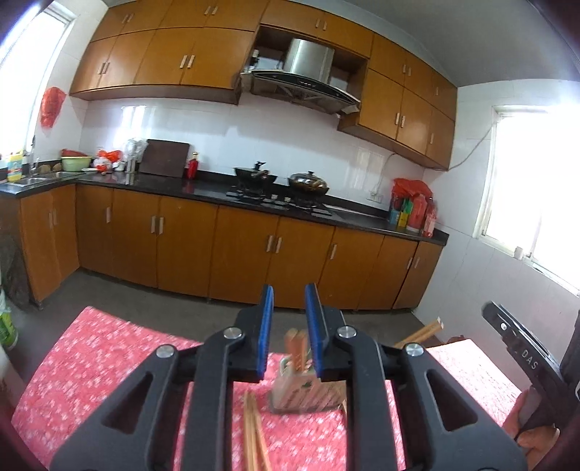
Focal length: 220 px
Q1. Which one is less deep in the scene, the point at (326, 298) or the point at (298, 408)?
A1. the point at (298, 408)

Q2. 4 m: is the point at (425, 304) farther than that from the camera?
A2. no

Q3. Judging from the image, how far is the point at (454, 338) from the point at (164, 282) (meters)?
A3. roughly 2.37 m

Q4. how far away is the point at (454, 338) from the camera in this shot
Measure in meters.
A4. roughly 1.38 m

